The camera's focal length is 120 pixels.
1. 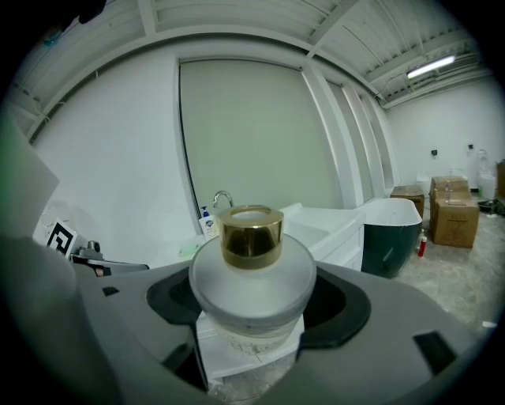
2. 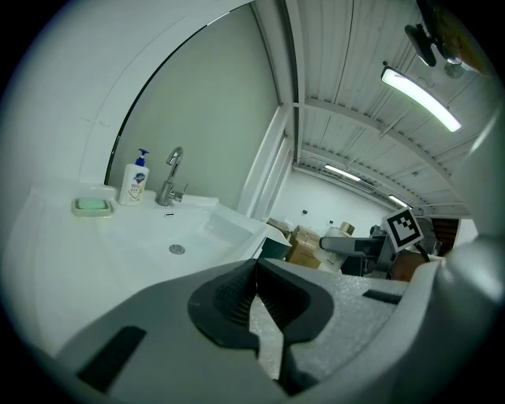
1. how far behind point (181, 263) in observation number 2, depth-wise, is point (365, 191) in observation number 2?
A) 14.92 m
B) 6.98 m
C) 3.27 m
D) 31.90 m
C
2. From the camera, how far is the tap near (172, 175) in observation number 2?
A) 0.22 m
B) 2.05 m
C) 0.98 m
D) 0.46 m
D
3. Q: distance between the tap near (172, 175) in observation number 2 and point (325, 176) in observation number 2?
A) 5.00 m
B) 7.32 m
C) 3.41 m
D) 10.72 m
A
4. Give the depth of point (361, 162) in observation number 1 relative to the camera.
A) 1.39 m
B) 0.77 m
A
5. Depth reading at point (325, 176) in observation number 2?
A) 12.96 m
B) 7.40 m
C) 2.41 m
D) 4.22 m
D
